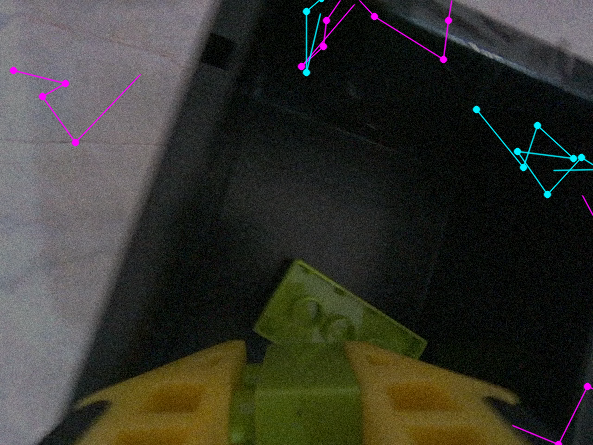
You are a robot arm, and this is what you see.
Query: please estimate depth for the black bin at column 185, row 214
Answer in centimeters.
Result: 7.5
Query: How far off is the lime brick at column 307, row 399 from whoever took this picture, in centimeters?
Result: 6.5
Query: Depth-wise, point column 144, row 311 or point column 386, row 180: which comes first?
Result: point column 144, row 311
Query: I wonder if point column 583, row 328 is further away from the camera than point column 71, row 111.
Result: no
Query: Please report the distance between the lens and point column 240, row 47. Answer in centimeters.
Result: 8.0
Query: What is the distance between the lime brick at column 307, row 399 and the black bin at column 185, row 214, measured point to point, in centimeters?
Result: 4.2
